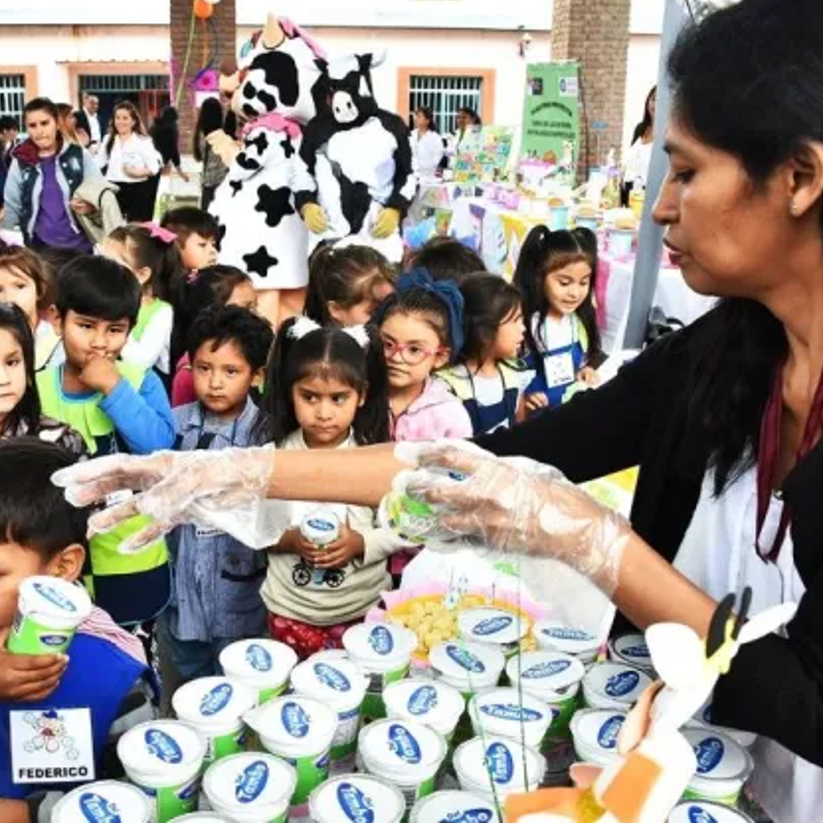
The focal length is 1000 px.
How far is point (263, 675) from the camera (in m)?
1.30
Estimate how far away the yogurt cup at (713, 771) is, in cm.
111.3
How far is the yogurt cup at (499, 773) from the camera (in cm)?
112.9
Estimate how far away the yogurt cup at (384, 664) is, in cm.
135.0
